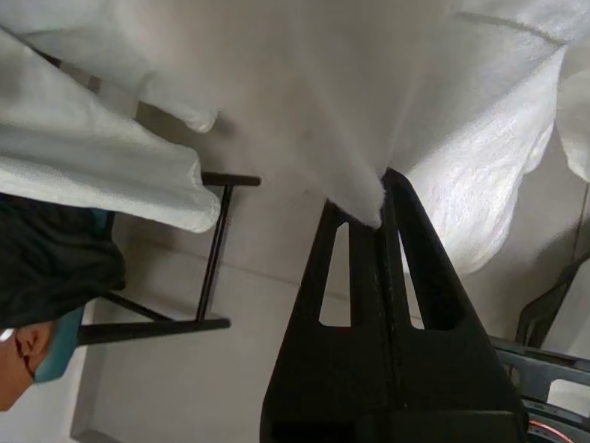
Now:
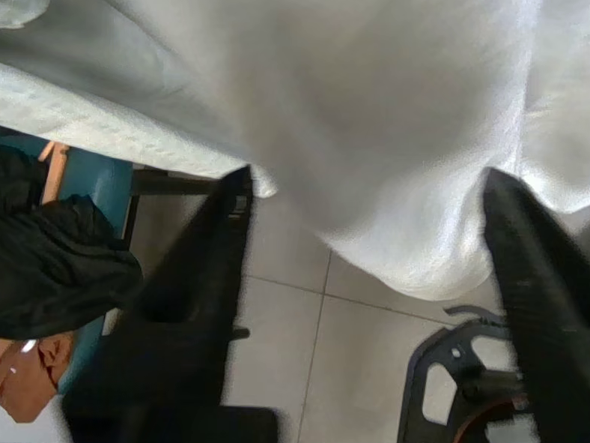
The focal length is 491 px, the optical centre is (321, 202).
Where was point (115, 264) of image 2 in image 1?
[97, 254]
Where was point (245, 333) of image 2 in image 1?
[225, 323]
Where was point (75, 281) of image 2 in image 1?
[56, 271]
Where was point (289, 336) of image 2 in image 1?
[270, 328]
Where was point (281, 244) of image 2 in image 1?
[265, 236]
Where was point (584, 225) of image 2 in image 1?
[566, 228]
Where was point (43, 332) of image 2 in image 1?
[21, 321]
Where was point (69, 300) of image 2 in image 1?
[48, 289]
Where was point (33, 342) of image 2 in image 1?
[10, 331]
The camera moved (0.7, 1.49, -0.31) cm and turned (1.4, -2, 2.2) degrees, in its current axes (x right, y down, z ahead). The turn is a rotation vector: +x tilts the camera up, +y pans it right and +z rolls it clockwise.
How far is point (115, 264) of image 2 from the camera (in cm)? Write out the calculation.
In image 1: (97, 254)
Lens distortion: small
Without the rotation = (97, 254) rotated by (-1.4, 2, -2.2) degrees = (119, 273)
Shift in y = 273 - 264 = 9 px, too small to triangulate
Estimated depth ≈ 75.9 cm
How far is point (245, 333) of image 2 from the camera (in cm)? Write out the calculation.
In image 1: (225, 323)
Lens distortion: small
Without the rotation = (225, 323) rotated by (-1.4, 2, -2.2) degrees = (247, 338)
Shift in y = 338 - 333 = 5 px, too small to triangulate
Estimated depth ≈ 122.2 cm
